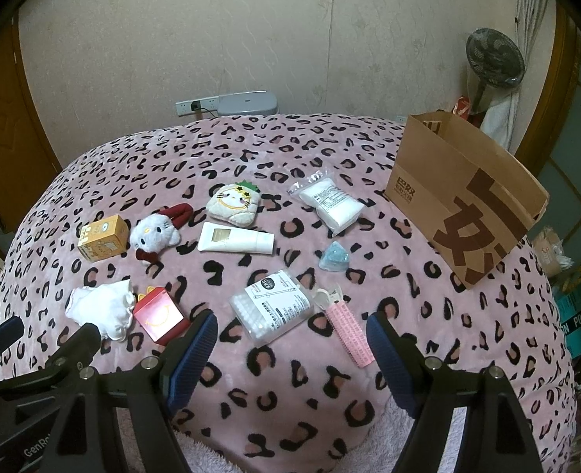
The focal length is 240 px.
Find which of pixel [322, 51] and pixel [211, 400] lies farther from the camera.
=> pixel [322, 51]
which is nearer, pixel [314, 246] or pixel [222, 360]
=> pixel [222, 360]
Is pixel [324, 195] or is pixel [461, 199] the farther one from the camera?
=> pixel [324, 195]
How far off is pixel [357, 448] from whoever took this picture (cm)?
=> 18.2
